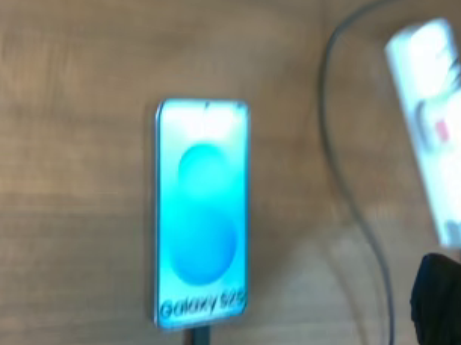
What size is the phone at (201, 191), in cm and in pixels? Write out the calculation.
Actual size ≈ 14.9 cm
Edge pixels: (201, 100), (201, 324)
Size in pixels = 324 − 100 = 224 px
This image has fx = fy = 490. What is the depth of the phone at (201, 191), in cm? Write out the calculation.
Depth = focal length × actual size / size in pixels = 490 × 14.9 / 224 = 32.6 cm
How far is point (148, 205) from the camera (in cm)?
31.9
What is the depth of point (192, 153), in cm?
32.8
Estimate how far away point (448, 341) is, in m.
0.084
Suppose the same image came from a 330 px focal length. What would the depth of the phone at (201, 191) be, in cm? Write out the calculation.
Depth = focal length × actual size / size in pixels = 330 × 14.9 / 224 = 22.0 cm
